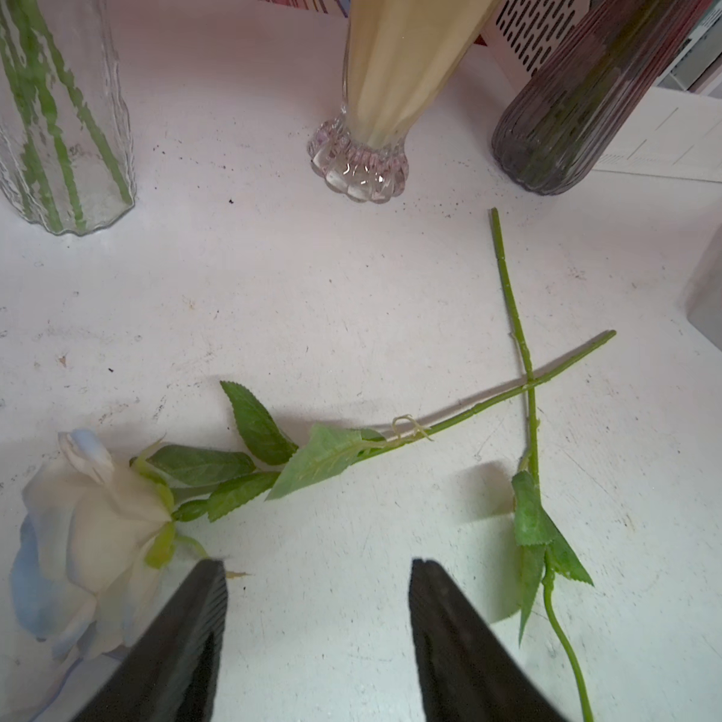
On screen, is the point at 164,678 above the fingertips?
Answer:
No.
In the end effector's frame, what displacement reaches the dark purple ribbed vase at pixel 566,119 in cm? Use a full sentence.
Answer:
Along the gripper's own axes, the dark purple ribbed vase at pixel 566,119 is offset from the fingertips by 23.2 centimeters right, 10.2 centimeters up and 36.0 centimeters forward.
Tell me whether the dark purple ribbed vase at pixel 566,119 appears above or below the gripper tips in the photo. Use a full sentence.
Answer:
The dark purple ribbed vase at pixel 566,119 appears above the gripper tips in the photo.
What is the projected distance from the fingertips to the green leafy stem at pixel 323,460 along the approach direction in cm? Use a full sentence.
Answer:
Looking down the gripper's axis, the fingertips are behind the green leafy stem at pixel 323,460 by 9.2 centimeters.
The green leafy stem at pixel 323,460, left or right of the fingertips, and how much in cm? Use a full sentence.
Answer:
Centering the tool tip on the green leafy stem at pixel 323,460 calls for a sideways translation of 0.4 centimeters right.
